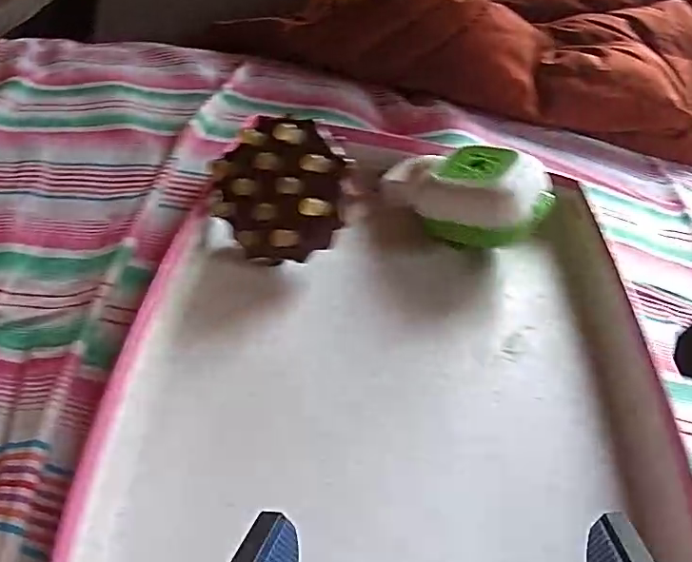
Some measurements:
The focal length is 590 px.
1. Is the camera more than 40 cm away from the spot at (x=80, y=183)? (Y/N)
N.
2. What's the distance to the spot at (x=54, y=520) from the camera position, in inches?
6.0
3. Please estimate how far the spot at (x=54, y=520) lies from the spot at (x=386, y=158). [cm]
23.8
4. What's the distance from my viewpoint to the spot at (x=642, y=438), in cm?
19.8
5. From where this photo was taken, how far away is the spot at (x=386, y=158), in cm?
31.4
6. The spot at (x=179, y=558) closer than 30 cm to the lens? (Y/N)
Y.
